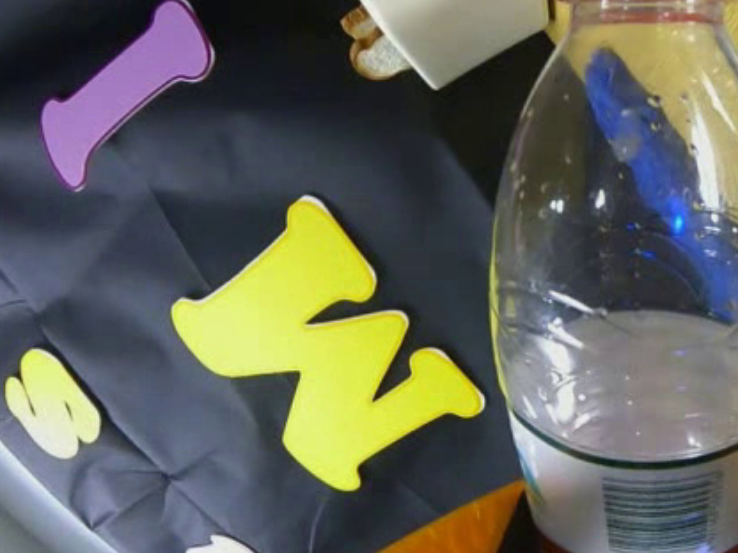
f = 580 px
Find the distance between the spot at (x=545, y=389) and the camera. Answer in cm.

roughly 9.3 cm

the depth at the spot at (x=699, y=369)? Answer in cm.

roughly 7.8 cm

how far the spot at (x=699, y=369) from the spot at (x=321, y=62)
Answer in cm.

roughly 69.5 cm

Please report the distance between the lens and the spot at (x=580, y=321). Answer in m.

roughly 0.085 m

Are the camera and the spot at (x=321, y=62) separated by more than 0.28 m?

yes

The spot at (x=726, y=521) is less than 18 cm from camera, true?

yes

